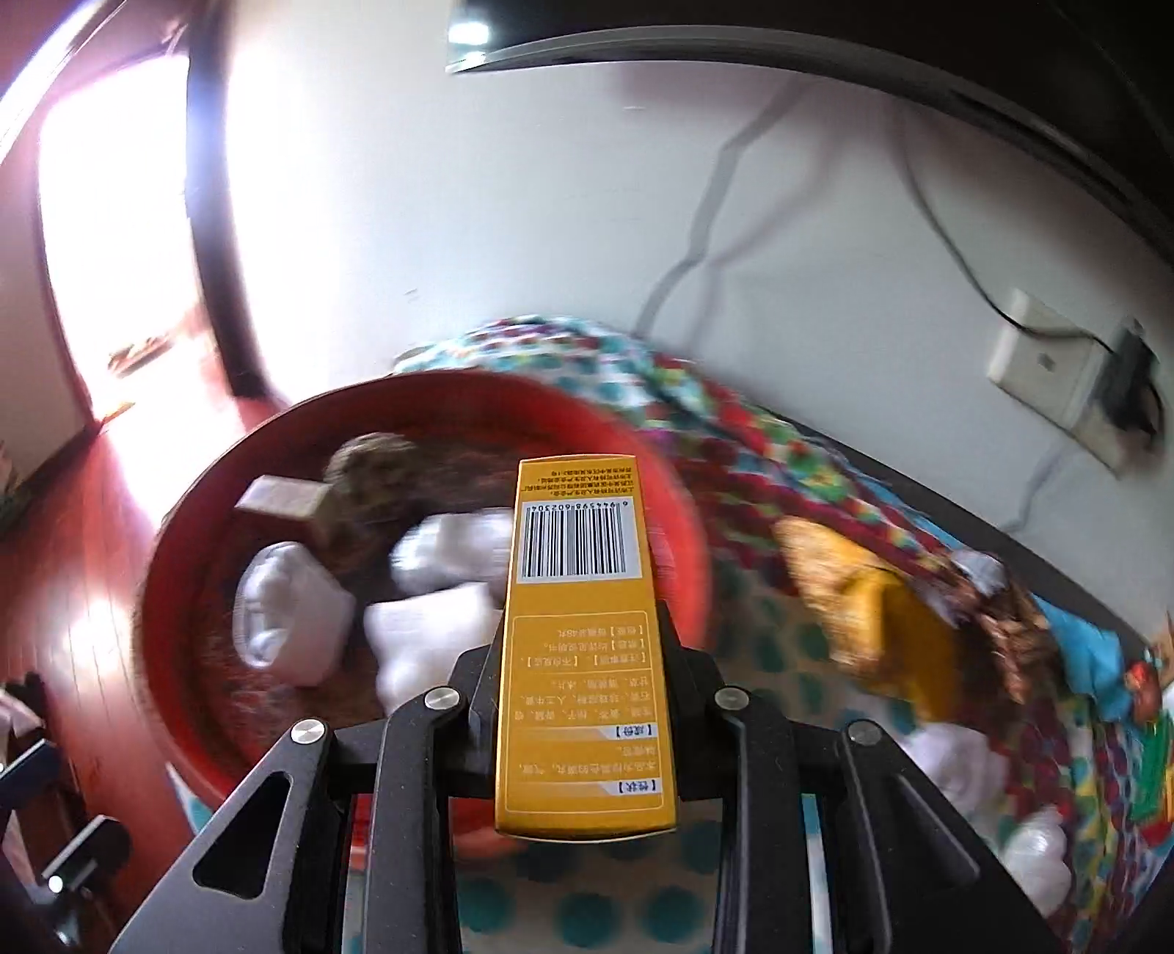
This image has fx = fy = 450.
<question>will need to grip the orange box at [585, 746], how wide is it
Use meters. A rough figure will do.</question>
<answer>Just about 0.03 m.</answer>
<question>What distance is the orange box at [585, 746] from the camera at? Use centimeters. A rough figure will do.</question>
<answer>About 7 cm.</answer>
